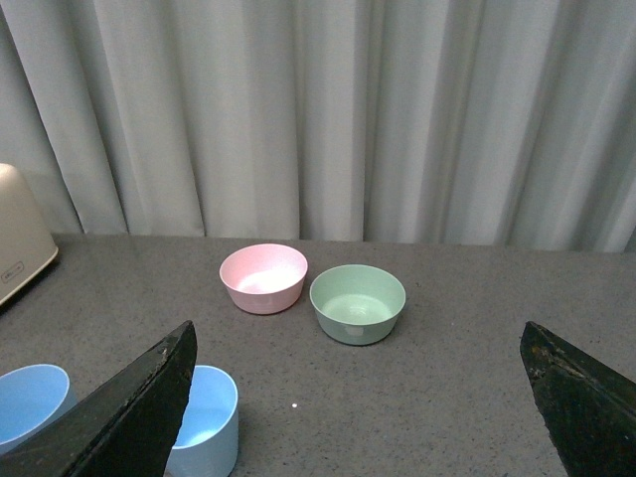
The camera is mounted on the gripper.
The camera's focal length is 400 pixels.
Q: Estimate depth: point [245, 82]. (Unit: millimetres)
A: Maybe 573 millimetres.
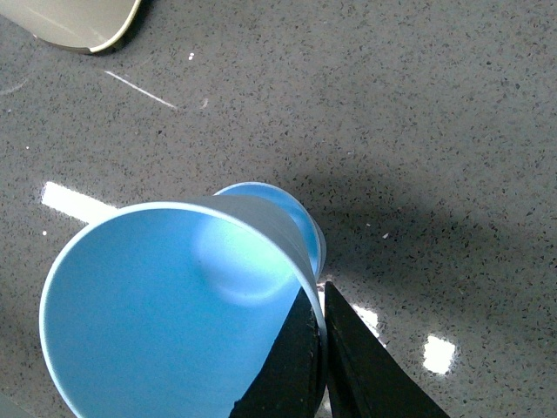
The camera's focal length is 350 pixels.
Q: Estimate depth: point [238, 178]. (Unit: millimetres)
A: Maybe 282 millimetres.
